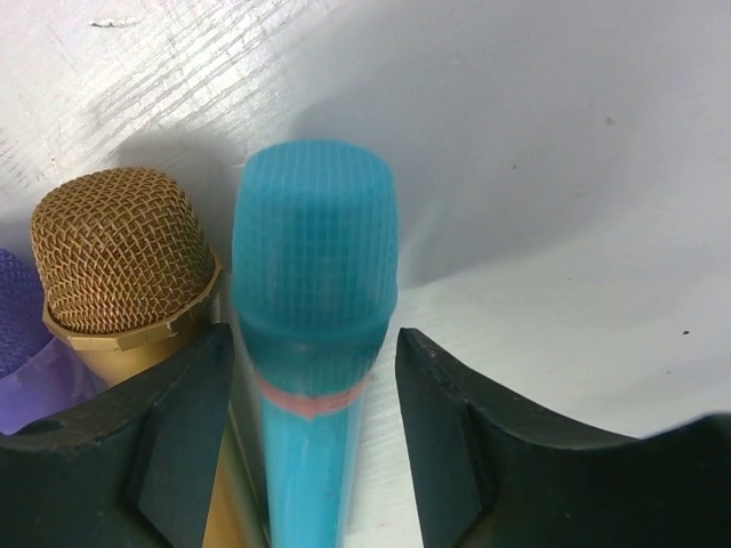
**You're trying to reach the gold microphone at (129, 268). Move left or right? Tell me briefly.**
Left, judging by the image.

